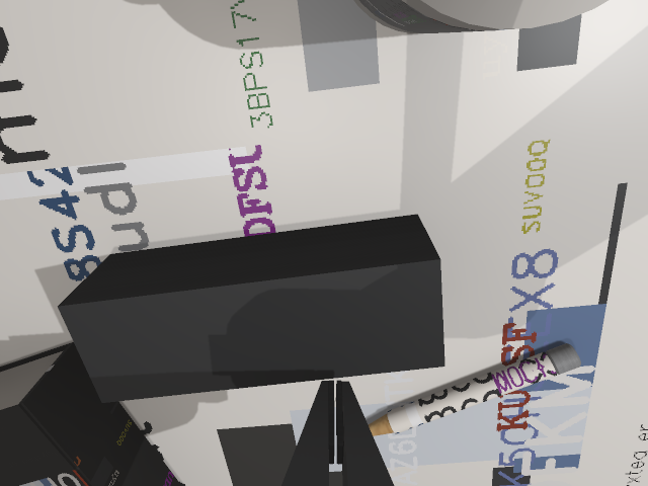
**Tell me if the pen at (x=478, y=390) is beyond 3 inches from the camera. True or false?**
True.

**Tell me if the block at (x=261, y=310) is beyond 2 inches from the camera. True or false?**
True.

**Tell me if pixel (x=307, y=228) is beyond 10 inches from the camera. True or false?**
False.

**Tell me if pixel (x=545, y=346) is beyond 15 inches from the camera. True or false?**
False.

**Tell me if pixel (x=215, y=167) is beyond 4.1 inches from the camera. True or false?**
True.

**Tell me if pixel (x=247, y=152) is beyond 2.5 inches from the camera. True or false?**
True.

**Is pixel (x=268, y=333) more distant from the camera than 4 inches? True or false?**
True.

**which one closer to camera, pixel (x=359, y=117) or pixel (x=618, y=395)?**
Pixel (x=359, y=117).

